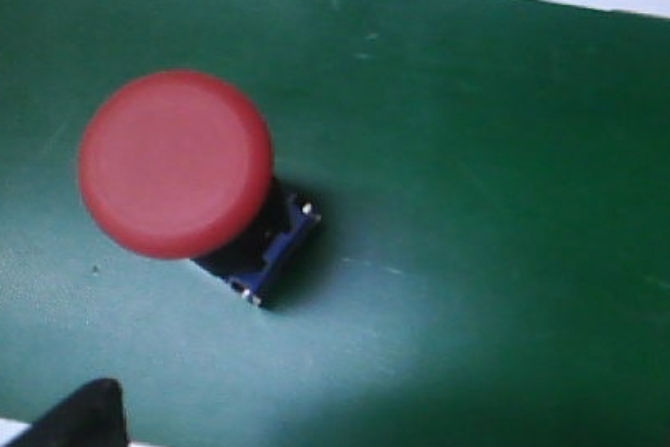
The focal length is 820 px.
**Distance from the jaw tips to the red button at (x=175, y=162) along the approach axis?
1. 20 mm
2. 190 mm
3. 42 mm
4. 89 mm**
3

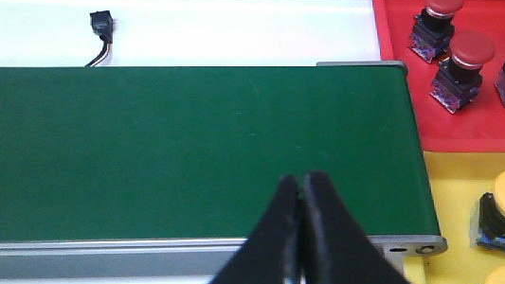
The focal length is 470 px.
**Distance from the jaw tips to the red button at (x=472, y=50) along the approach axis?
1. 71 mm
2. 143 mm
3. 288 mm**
3

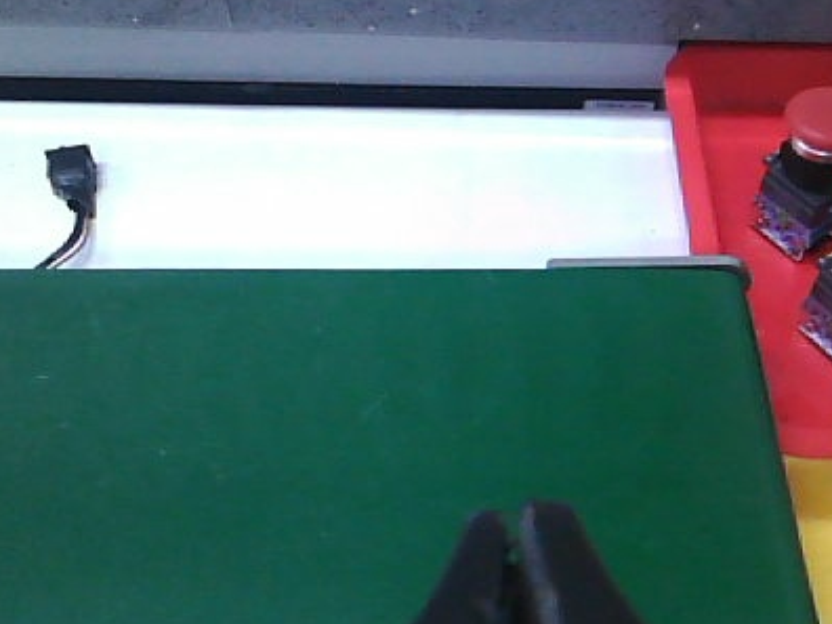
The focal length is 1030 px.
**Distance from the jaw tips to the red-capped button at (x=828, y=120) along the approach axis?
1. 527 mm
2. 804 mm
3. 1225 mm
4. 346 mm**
4

